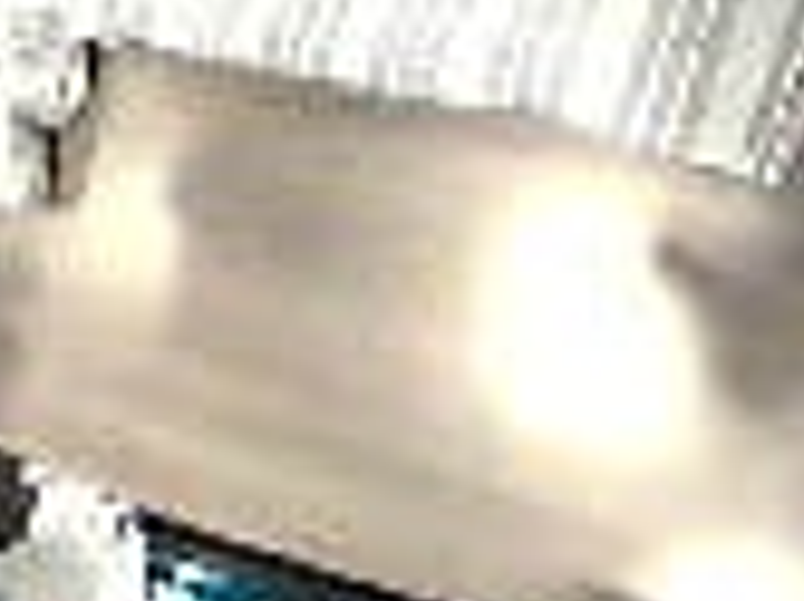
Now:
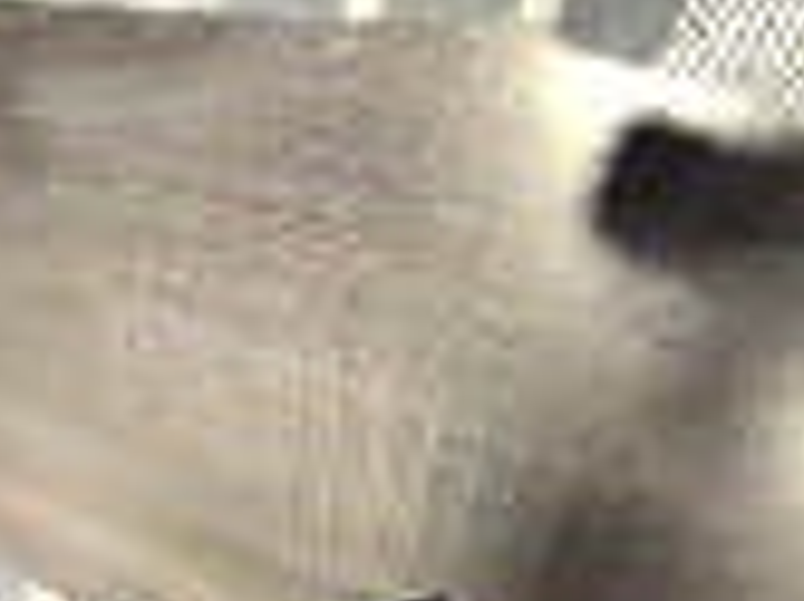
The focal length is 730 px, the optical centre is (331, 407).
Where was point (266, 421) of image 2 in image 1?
[375, 359]
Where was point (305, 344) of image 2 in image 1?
[402, 317]
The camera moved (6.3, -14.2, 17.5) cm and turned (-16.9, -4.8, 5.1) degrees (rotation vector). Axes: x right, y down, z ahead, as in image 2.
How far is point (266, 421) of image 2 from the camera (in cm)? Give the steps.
Match in image 1: (375, 359)
Lens distortion: small
With the camera's turn undone = (375, 359) rotated by (16.9, 4.8, -5.1) degrees = (427, 123)
Disparity in y = 123 - 421 = -298 px
Pixels from centre = 123 - 407 = -284 px
Depth = (focal length · move down - pixels from centre · move ahead) / disparity = (730 · (-14.2) - (-284) · 17.5) / (-298) = (-10366 - (-4970)) / (-298) = -5396 / (-298) = 18.1 cm
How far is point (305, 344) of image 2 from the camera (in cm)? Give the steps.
Match in image 1: (402, 317)
Lens distortion: small
With the camera's turn undone = (402, 317) rotated by (16.9, 4.8, -5.1) degrees = (454, 71)
Disparity in y = 71 - 344 = -273 px
Pixels from centre = 71 - 407 = -336 px
Depth = (focal length · move down - pixels from centre · move ahead) / disparity = (730 · (-14.2) - (-336) · 17.5) / (-273) = (-10366 - (-5880)) / (-273) = -4486 / (-273) = 16.4 cm
